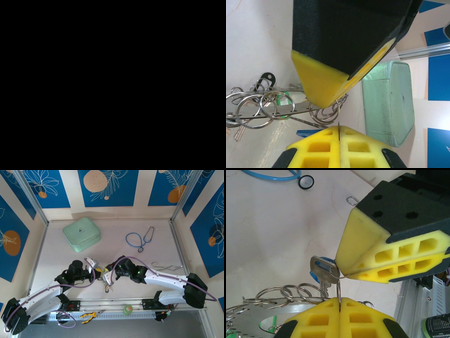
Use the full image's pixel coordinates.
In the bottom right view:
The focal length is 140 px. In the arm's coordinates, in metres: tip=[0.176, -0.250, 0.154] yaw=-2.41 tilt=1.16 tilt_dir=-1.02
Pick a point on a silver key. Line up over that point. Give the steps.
Silver key: pixel (325, 271)
Spot straight below the gripper: (303, 335)
Error right in the picture ≈ -0.013 m (as if seen from straight overhead; perspective puts the point's pixel right of the landing spot)
Error up in the picture ≈ 0.025 m
Picture right, in the arm's axes = (cos(yaw), sin(yaw)) = (cos(-2.41), sin(-2.41)) = (-0.744, -0.668)
Picture up, in the arm's axes = (-sin(yaw), cos(yaw)) = (0.668, -0.744)
Move = error right × picture right + error up × picture up = -0.013 × (-0.744, -0.668) + 0.025 × (0.668, -0.744) = (0.026, -0.010) m
Target = tip + move = (0.176, -0.250) + (0.026, -0.010) = (0.202, -0.260) m
Distance to move = √(0.026² + (-0.010)²) = 0.028 m
Already lined up (within 0.02 m)? 0.028 ≥ 0.02, so no
